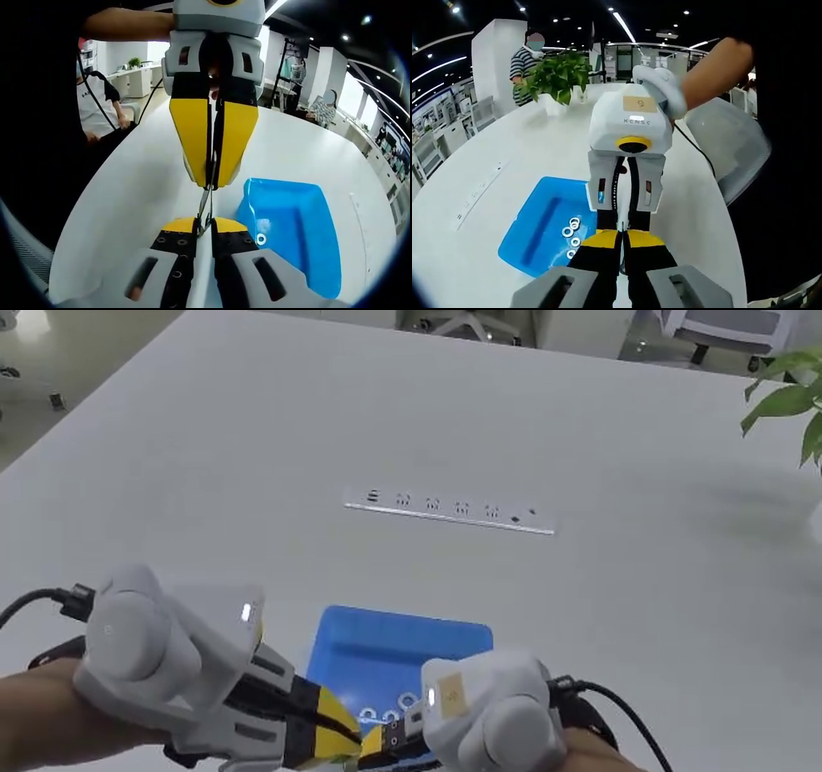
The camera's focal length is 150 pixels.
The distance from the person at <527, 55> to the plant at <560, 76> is 106 centimetres.
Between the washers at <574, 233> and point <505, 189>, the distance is 23 centimetres.
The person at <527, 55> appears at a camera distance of 108 centimetres.
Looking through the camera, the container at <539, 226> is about 22 centimetres away.
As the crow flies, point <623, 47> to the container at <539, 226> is 634 centimetres.
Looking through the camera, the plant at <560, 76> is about 55 centimetres away.
